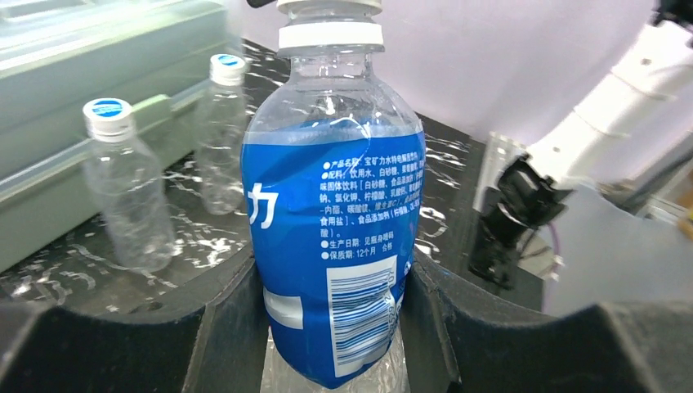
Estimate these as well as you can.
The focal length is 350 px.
**Which vertical edge of the frame is the closest one to the plain bottle at (121, 164), right or left?**
left

**Moving the plain bottle at (121, 164) which way, right or left, would make it more off-centre in the picture?**
left

**Would the centre of the photo get closer to the blue-and-white cap at (227, 65) if the blue-and-white cap at (227, 65) were nudged slightly rightward?**
yes

**Which of the plain bottle at (121, 164) or the blue-and-white cap at (227, 65) leaves more empty space between itself and the top of the image?**
the plain bottle

**When the blue-and-white cap at (227, 65) is dragged toward the photo's centre, which side of it trails, right or left?**
left

